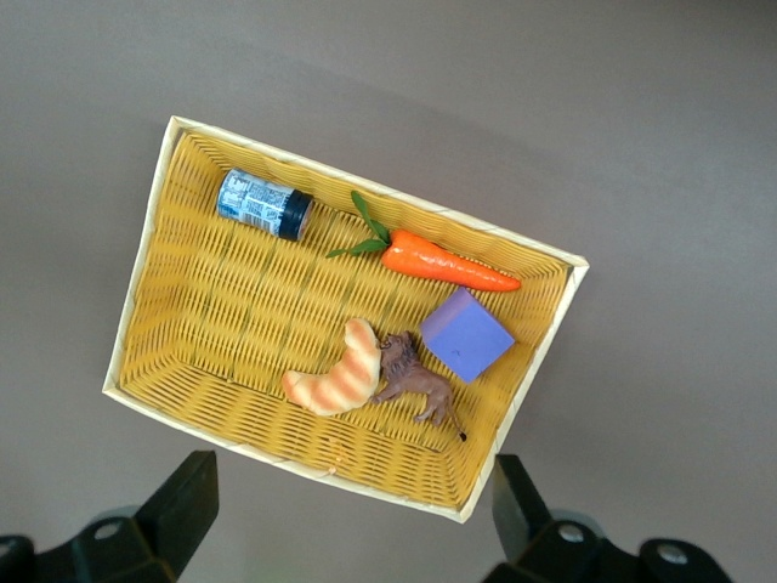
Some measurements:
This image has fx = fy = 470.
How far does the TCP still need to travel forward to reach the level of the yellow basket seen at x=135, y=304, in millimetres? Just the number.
282
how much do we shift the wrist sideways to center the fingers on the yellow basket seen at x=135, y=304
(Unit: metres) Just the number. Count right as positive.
-0.228
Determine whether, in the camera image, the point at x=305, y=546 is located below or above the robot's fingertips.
below
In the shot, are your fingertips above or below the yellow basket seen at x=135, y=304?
below
